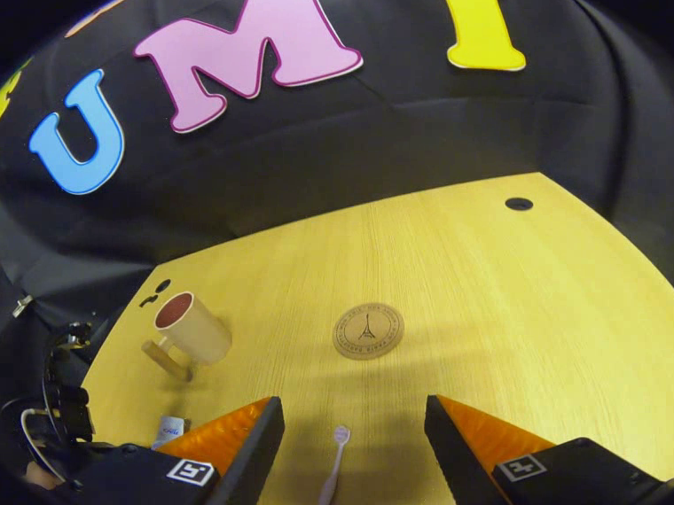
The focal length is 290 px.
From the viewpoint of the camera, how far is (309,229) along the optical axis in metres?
0.604

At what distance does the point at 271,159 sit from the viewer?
52.6cm

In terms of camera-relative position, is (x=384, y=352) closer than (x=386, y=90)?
Yes

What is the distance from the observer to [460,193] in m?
0.536

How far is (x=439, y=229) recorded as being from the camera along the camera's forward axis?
45.7 centimetres

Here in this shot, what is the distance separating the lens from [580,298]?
0.793 feet

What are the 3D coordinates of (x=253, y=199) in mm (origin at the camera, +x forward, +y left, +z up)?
(599, 183, 134)

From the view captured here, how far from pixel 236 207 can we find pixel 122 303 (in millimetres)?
603

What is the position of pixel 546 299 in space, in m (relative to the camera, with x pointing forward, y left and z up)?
(0.263, -0.246, -0.056)

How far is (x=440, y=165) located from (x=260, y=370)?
20.92 inches

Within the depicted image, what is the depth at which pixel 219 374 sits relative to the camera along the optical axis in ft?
1.105

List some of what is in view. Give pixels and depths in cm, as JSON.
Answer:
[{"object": "yellow wood desk", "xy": [527, 323], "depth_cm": 25.0}, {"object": "toothbrush", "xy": [327, 489], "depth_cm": 16.6}]

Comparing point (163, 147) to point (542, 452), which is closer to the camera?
point (542, 452)

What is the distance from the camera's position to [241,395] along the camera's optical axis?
295mm

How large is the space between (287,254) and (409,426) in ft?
1.367

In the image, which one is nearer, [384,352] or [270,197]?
[384,352]

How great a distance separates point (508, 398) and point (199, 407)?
36.4 centimetres

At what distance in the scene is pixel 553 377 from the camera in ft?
0.610
